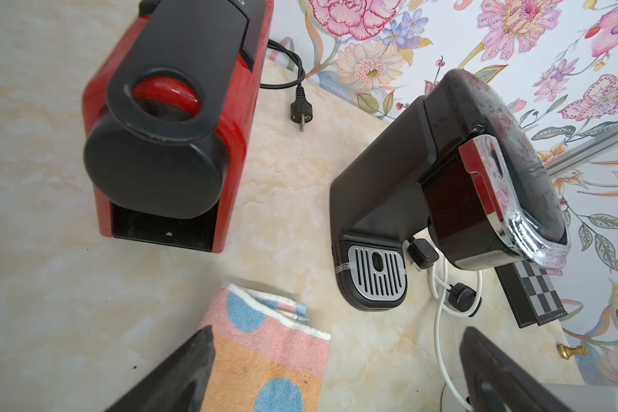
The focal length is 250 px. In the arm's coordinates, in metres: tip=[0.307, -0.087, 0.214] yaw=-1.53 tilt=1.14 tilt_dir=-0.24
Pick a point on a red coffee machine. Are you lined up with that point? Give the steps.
Red coffee machine: at (171, 92)
Going straight down, the gripper lands at: (239, 363)
Error right in the image: about -0.084 m
Error up in the image: about 0.092 m
Image right, in the arm's axes = (cos(yaw), sin(yaw)) = (cos(-1.53), sin(-1.53)) = (0.041, -0.999)
Image up, in the arm's axes = (-sin(yaw), cos(yaw)) = (0.999, 0.041)
Move = error right * image right + error up * image up = -0.084 * (0.041, -0.999) + 0.092 * (0.999, 0.041) = (0.088, 0.088) m
Goal = tip + move = (0.307, -0.087) + (0.088, 0.088) = (0.395, 0.001) m
Length of the move = sqrt(0.088^2 + 0.088^2) = 0.124 m
Lined up (within 0.02 m)? 0.124 >= 0.02, so no
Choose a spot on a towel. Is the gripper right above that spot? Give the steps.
Towel: at (271, 353)
Going straight down, the gripper lands at: (239, 363)
Error right in the image: about 0.028 m
Error up in the image: about 0.008 m
Image right, in the arm's axes = (cos(yaw), sin(yaw)) = (cos(-1.53), sin(-1.53)) = (0.041, -0.999)
Image up, in the arm's axes = (-sin(yaw), cos(yaw)) = (0.999, 0.041)
Move = error right * image right + error up * image up = 0.028 * (0.041, -0.999) + 0.008 * (0.999, 0.041) = (0.009, -0.028) m
Goal = tip + move = (0.307, -0.087) + (0.009, -0.028) = (0.316, -0.115) m
Length of the move = sqrt(0.009^2 + (-0.028)^2) = 0.029 m
Lined up (within 0.02 m)? 0.029 >= 0.02, so no
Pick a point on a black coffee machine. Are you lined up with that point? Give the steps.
Black coffee machine: at (451, 172)
Going straight down, the gripper lands at: (239, 363)
Error right in the image: about 0.127 m
Error up in the image: about 0.139 m
Image right, in the arm's axes = (cos(yaw), sin(yaw)) = (cos(-1.53), sin(-1.53)) = (0.041, -0.999)
Image up, in the arm's axes = (-sin(yaw), cos(yaw)) = (0.999, 0.041)
Move = error right * image right + error up * image up = 0.127 * (0.041, -0.999) + 0.139 * (0.999, 0.041) = (0.144, -0.121) m
Goal = tip + move = (0.307, -0.087) + (0.144, -0.121) = (0.451, -0.208) m
Length of the move = sqrt(0.144^2 + (-0.121)^2) = 0.188 m
Lined up (within 0.02 m)? 0.188 >= 0.02, so no
